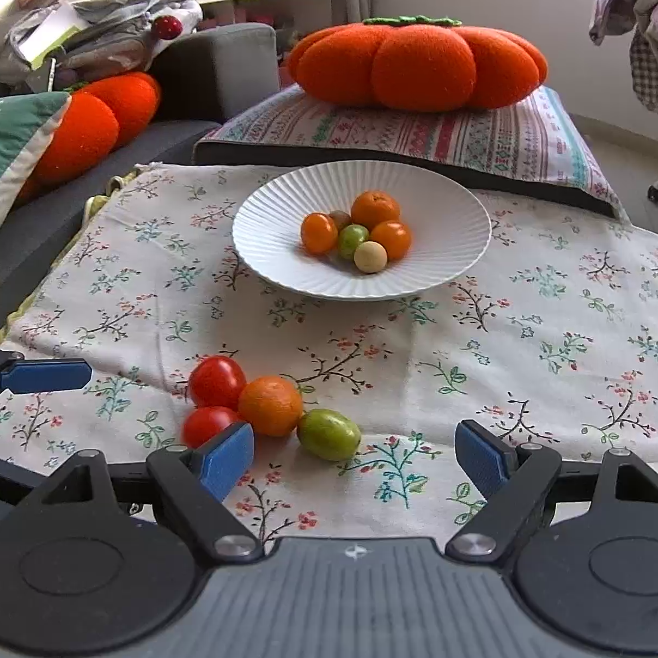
Query: How wide is the green fruit at column 329, row 433, so I know how far to open the claw (cm)? Leave out the unit.
Result: 3.5
Query: Out of the white ribbed plate at column 433, row 202 and the green fruit at column 329, row 433, which one is the farther away?
Result: white ribbed plate
Query: How far does the big orange pumpkin cushion at column 417, row 63 lie from the point of view of this shot (cm)? Leave out the unit.
Result: 36.9
Query: Please give distance of the orange fruit at column 270, row 404 from the green fruit at column 329, row 433. I need it in cm. Leave out the unit.
Result: 3.7
